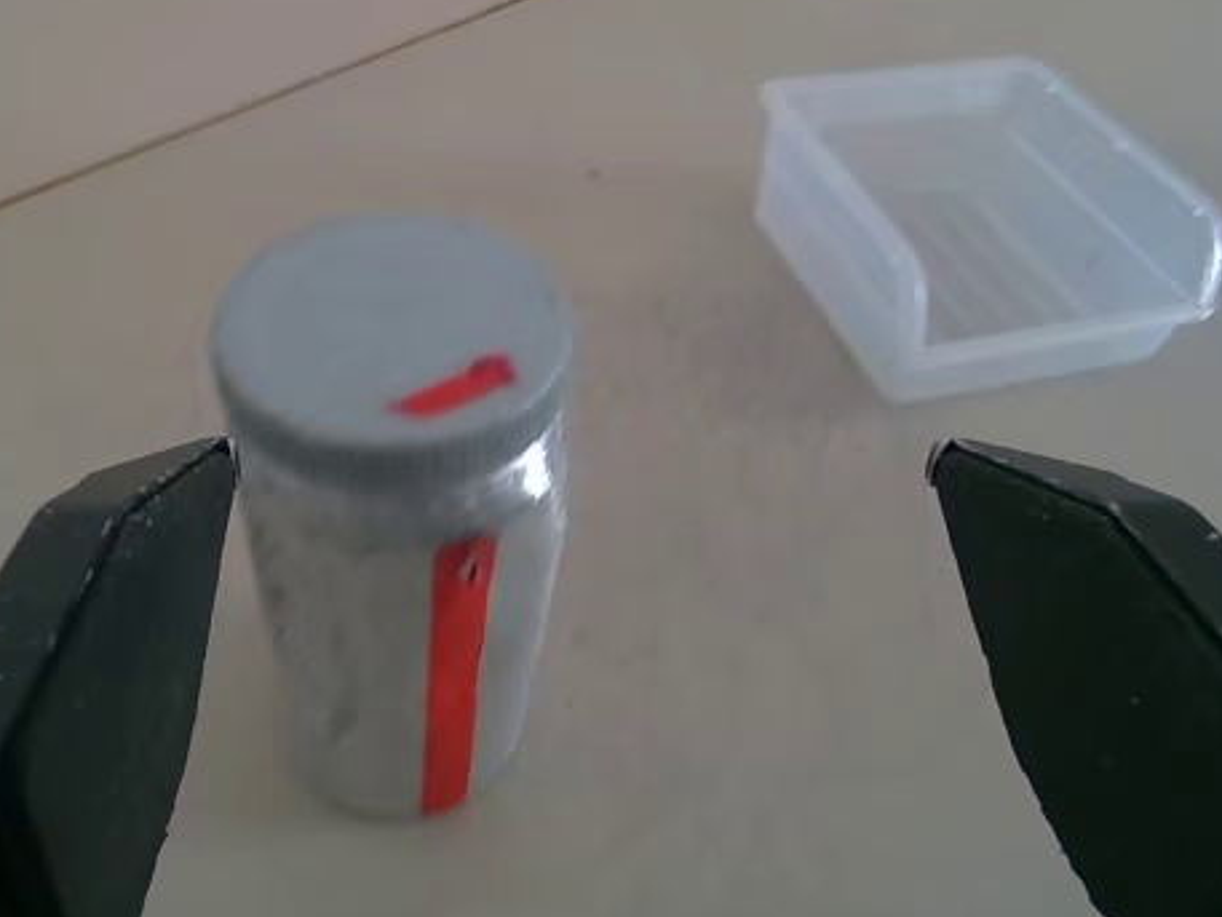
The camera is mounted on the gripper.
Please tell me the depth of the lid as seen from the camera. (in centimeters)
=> about 13.5 centimeters
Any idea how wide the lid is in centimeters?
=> about 4.6 centimeters
